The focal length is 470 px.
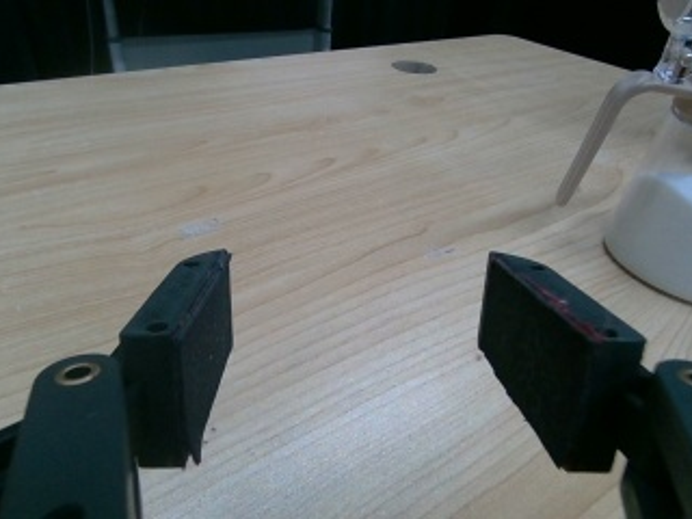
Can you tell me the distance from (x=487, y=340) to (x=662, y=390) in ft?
0.125

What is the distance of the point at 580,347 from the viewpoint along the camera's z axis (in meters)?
0.072

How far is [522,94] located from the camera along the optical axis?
0.473m

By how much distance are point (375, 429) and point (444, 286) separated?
86 mm

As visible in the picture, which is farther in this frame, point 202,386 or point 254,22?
point 254,22

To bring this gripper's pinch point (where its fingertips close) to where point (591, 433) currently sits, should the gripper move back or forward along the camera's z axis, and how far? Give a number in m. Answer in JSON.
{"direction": "back", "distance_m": 0.041}

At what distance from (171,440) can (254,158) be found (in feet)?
0.853

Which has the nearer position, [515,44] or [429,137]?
[429,137]

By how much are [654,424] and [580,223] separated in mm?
244

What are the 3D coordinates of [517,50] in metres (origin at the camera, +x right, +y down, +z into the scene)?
(0.220, -0.268, 0.619)

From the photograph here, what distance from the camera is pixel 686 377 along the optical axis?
68mm

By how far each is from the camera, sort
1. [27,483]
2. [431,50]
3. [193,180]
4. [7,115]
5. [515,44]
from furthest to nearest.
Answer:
[515,44] → [431,50] → [7,115] → [193,180] → [27,483]

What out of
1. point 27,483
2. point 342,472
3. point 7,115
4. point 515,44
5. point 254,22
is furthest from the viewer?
point 254,22

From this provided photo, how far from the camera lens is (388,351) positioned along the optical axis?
189 mm

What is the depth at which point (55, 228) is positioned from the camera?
229 mm

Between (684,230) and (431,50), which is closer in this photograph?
(684,230)

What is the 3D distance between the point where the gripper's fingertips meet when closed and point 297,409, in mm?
69

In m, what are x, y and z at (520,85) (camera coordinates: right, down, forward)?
(0.178, -0.179, 0.495)

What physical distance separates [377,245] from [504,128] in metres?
0.213

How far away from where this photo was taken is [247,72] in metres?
0.452

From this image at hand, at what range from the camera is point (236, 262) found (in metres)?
0.223

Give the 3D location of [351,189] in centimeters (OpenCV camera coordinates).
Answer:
(0.3, -4.3, 29.1)

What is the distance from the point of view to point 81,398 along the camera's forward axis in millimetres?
59

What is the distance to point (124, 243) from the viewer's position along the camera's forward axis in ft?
0.741

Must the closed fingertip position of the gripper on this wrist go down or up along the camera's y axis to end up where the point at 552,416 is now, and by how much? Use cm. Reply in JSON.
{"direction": "down", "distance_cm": 1.8}

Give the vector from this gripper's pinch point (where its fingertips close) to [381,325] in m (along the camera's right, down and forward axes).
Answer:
(0.014, 0.020, 0.087)

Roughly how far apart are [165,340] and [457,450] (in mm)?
122
